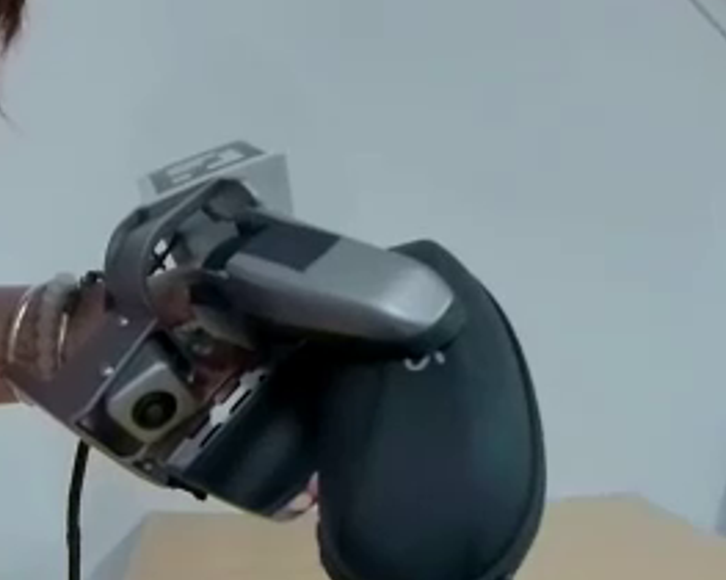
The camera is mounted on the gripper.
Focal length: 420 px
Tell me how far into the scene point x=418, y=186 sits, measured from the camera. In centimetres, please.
69.9 centimetres
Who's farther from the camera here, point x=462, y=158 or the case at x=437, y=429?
point x=462, y=158
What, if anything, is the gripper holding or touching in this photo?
The gripper appears to be touching a dark, rounded object that resembles a case.
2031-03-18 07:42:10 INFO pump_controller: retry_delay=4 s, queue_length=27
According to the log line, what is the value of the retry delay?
4 s
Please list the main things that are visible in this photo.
The photo shows a grey gripper device, a dark rounded case-like object, part of a person's arm with bracelets, a black cable, a light brown surface and a pale wall.
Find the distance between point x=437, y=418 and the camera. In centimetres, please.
10.5 centimetres
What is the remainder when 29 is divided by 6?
The remainder is 5.
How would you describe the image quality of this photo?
The image is somewhat soft and blurry, with muted, even lighting.
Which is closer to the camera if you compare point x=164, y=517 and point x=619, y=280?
point x=164, y=517
